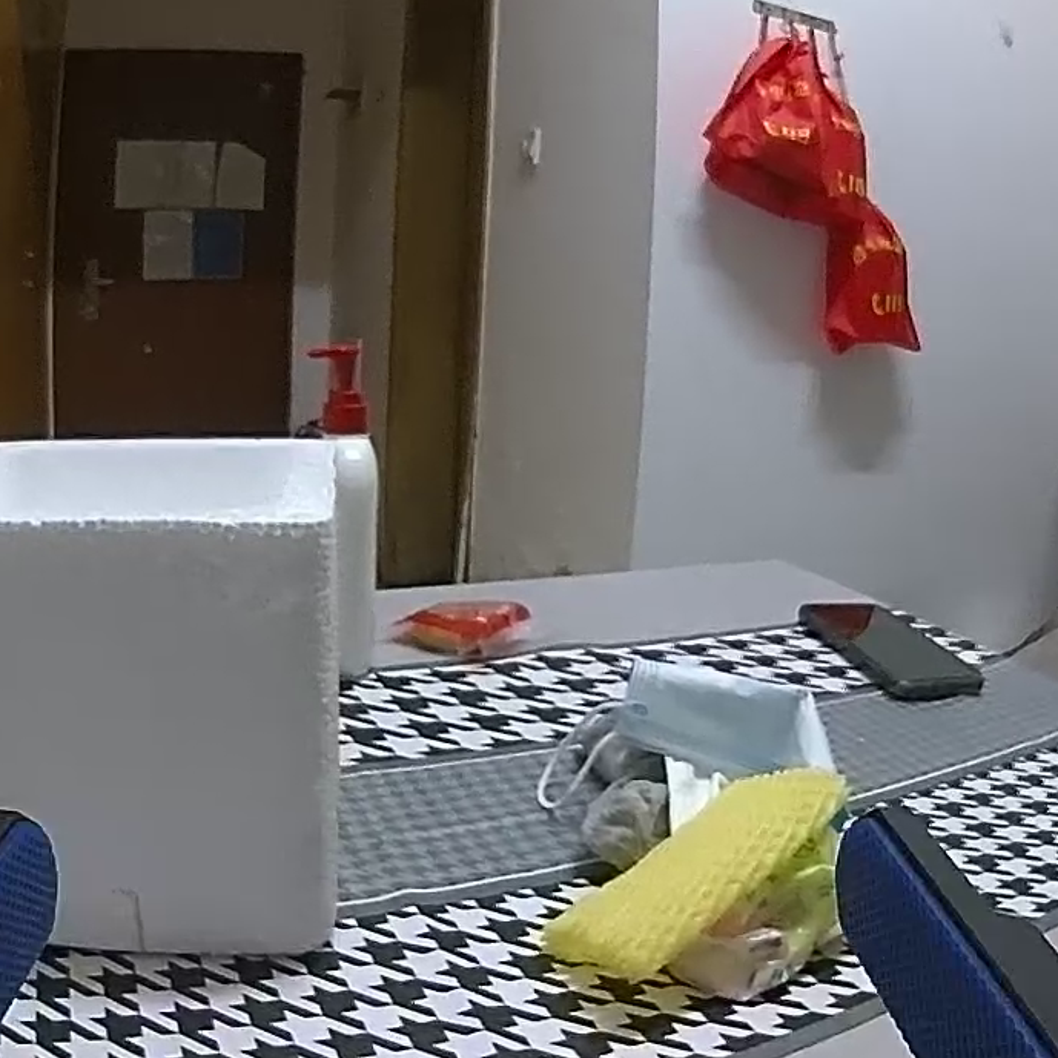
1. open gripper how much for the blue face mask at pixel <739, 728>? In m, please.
0.04
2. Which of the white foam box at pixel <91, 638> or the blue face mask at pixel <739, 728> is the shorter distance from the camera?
white foam box
